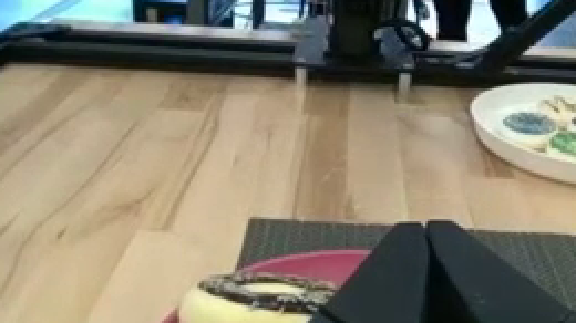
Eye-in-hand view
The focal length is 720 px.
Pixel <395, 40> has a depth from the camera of 785 millimetres.
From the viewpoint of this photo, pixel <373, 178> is 542 millimetres away.
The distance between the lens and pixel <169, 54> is 782 millimetres.
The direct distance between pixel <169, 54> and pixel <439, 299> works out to 723 millimetres.
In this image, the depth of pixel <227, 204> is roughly 502 millimetres.
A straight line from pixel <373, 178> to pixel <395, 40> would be 289 millimetres long.
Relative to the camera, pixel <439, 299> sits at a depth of 86 millimetres.
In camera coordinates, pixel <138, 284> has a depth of 415 millimetres.
